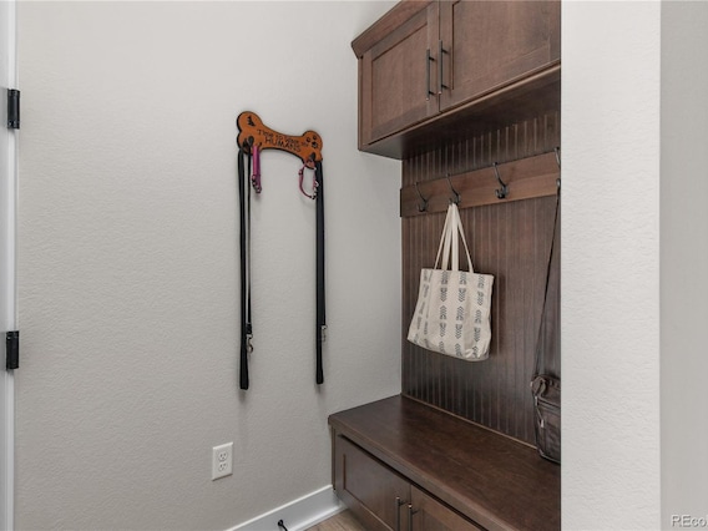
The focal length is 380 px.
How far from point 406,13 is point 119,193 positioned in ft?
4.14

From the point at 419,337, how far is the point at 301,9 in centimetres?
147

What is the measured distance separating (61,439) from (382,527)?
1137 millimetres

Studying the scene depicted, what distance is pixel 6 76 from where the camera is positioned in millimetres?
1043

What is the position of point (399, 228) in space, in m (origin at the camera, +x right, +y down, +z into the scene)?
(0.23, -0.19, 1.97)

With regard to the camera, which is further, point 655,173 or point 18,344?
point 18,344

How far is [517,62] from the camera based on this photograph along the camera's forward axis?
1.15m

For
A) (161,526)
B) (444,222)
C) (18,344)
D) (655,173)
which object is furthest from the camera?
(444,222)

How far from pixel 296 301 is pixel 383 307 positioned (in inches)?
19.4

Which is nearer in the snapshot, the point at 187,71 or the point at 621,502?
the point at 621,502

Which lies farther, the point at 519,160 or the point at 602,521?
the point at 519,160

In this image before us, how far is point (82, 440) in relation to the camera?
3.86 feet

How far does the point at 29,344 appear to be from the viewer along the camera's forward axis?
1097mm

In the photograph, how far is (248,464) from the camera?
1495 mm

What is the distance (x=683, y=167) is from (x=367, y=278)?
4.22 feet

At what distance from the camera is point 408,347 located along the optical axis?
1964 mm

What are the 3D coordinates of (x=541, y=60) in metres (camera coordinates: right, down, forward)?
(0.53, -0.58, 1.09)

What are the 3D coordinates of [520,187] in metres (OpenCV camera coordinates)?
(0.62, -0.29, 1.44)

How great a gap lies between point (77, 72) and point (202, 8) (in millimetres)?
498

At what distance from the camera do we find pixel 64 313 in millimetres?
1144

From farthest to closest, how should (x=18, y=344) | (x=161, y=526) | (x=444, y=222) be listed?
(x=444, y=222)
(x=161, y=526)
(x=18, y=344)

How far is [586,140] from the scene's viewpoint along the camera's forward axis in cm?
73

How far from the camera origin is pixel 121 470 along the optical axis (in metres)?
1.24
